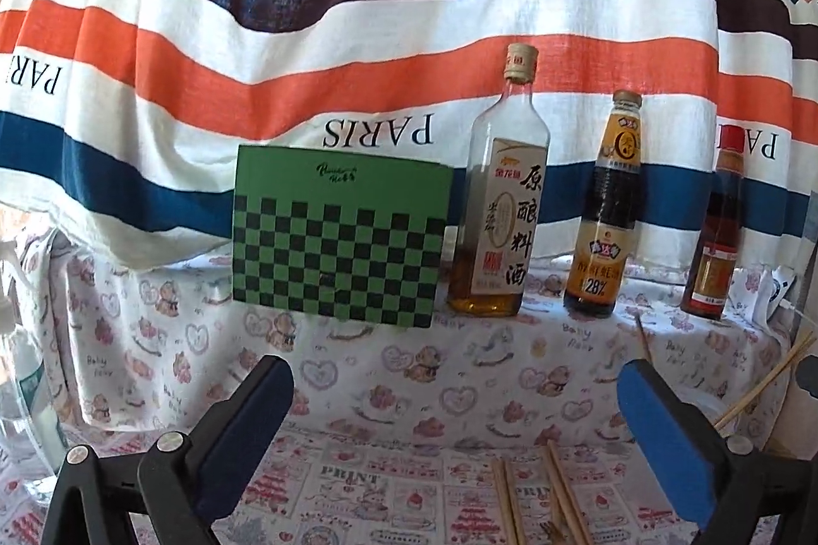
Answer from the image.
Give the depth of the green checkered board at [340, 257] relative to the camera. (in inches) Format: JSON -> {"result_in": 11.5}
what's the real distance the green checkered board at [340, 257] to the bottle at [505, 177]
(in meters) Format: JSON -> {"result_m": 0.153}
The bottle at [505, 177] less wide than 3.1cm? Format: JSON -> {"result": false}
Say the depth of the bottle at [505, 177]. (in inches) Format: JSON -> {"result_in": 12.9}
